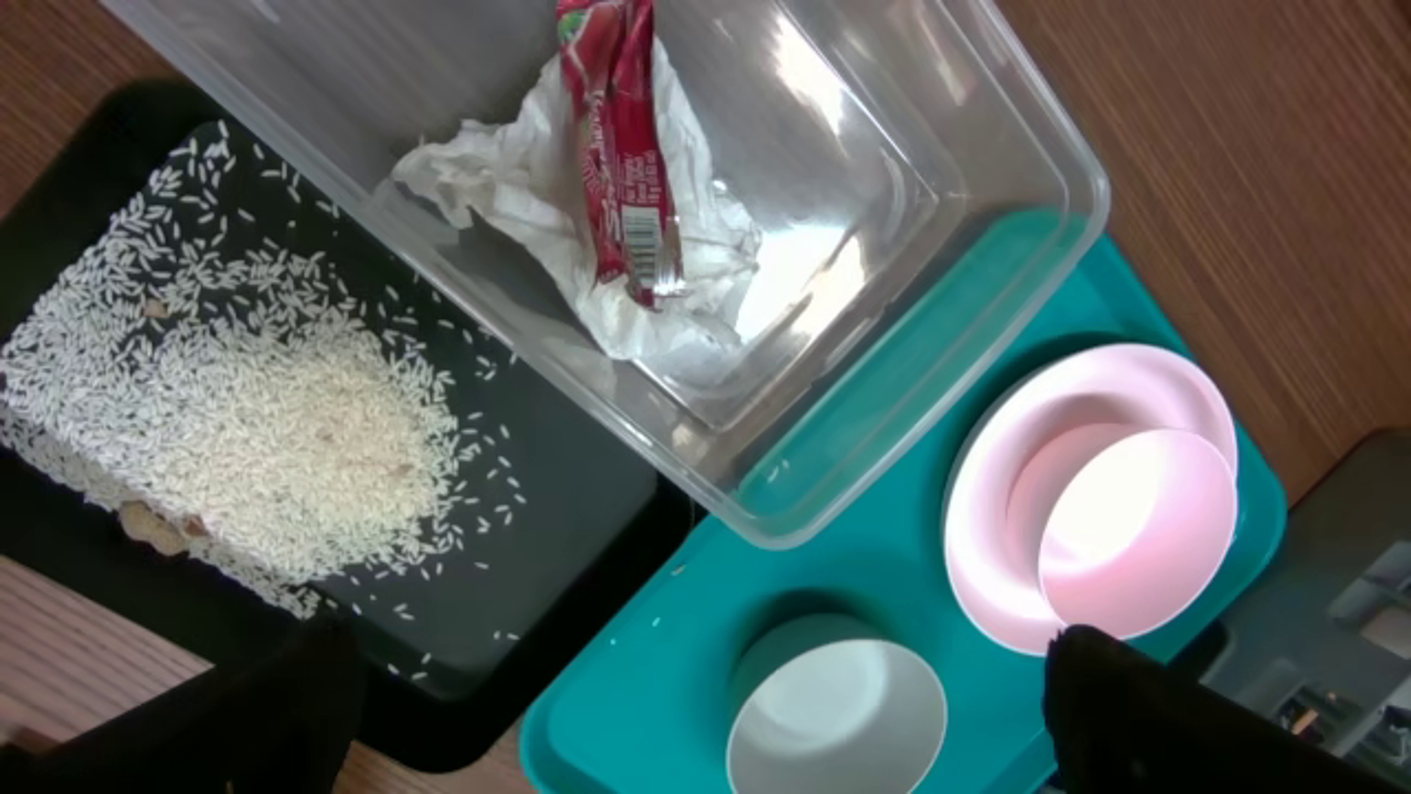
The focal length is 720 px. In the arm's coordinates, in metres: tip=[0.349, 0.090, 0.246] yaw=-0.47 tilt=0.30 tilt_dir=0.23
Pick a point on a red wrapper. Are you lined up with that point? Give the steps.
Red wrapper: at (640, 190)
Going straight down, the gripper lands at: (585, 347)
Error right in the image ≈ 0.023 m
Error up in the image ≈ 0.063 m
Image right, in the arm's axes = (cos(yaw), sin(yaw)) = (cos(-0.47), sin(-0.47)) = (0.892, -0.453)
Image up, in the arm's axes = (-sin(yaw), cos(yaw)) = (0.453, 0.892)
Move = error right * image right + error up * image up = 0.023 * (0.892, -0.453) + 0.063 * (0.453, 0.892) = (0.049, 0.046) m
Goal = tip + move = (0.349, 0.090) + (0.049, 0.046) = (0.398, 0.136) m
Length of the move = sqrt(0.049^2 + 0.046^2) = 0.067 m
Lined up (within 0.02 m)? 0.067 >= 0.02, so no
